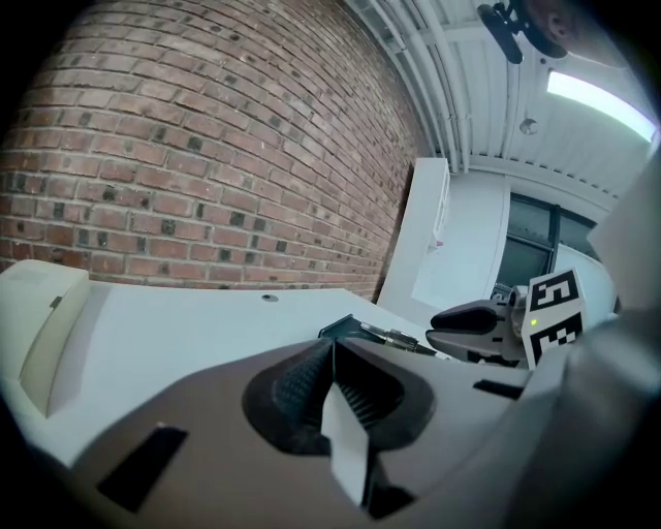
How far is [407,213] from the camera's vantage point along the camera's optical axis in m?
1.175

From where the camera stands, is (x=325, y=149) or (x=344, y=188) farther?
(x=344, y=188)

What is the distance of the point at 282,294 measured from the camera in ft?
1.861

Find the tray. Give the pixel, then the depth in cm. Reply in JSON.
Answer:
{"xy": [339, 330], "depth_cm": 30.1}

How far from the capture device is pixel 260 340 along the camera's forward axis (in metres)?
0.301

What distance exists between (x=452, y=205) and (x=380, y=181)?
6.366ft

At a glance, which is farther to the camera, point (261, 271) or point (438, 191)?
point (438, 191)

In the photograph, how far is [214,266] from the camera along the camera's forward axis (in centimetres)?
42.1

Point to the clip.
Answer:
[397, 338]

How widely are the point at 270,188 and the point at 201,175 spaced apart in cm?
21.7

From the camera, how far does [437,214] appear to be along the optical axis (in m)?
1.054

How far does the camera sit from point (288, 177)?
0.511m

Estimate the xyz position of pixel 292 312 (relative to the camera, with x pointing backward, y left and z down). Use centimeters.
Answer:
(-46.5, 12.3, 15.2)

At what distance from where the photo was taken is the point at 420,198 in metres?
1.113

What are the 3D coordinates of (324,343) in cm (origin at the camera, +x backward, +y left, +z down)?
(-10.0, 0.5, 5.5)

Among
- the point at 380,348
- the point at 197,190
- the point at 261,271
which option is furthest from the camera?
the point at 261,271

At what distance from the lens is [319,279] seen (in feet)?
2.575

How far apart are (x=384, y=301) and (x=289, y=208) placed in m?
1.057

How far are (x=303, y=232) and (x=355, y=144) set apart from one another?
547 millimetres
